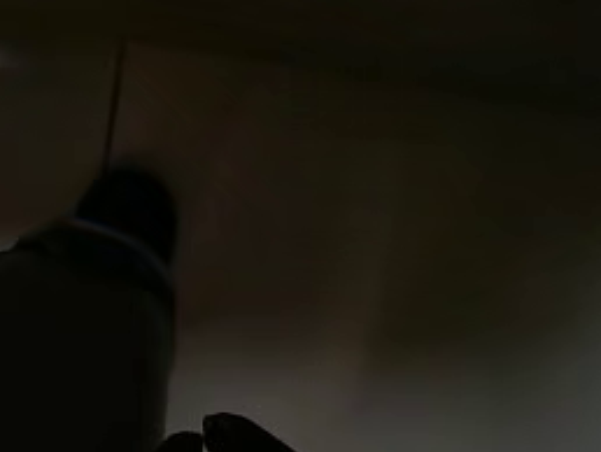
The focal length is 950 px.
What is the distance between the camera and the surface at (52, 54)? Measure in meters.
Around 0.572 m.

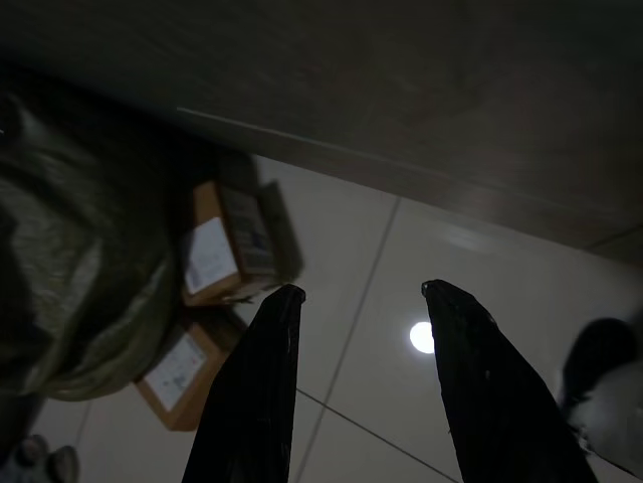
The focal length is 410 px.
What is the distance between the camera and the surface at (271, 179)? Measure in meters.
Around 0.850 m.

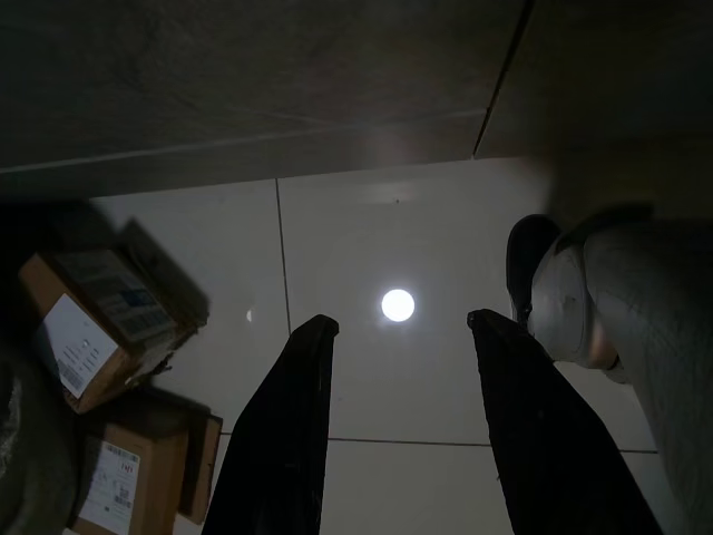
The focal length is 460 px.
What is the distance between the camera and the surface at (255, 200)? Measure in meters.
Around 0.672 m.

